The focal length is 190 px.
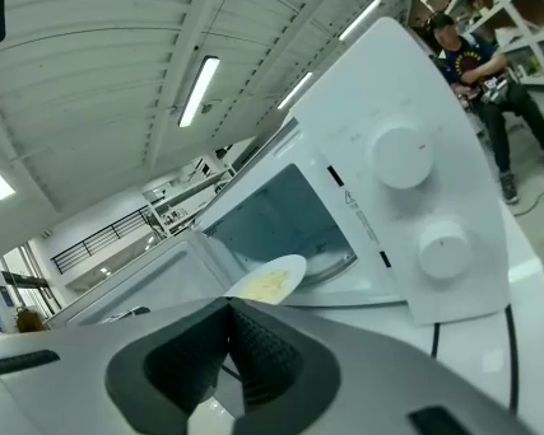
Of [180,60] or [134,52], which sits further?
[180,60]

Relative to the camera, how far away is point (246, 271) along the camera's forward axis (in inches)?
16.42

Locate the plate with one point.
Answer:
[264,281]

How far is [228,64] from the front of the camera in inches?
89.28

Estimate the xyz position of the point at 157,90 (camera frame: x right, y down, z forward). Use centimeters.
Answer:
(-136.2, -160.7, 181.8)

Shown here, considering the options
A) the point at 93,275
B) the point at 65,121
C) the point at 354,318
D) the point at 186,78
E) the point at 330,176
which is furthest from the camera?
the point at 93,275

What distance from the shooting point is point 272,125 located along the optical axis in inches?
168.88

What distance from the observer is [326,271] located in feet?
0.944

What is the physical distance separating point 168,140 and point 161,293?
3.261 metres

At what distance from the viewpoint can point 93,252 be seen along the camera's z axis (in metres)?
2.909

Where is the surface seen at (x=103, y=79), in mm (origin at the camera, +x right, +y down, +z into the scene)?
(-1551, -1362, 1124)

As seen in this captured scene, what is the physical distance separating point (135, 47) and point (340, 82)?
2.213 metres

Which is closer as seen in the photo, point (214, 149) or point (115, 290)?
point (115, 290)

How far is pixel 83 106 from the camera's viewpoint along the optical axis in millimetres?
1159

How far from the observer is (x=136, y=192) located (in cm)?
337.1

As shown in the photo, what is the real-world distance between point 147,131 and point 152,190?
123.1cm

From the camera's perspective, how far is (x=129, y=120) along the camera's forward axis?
186.5cm

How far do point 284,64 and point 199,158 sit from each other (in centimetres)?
249.6
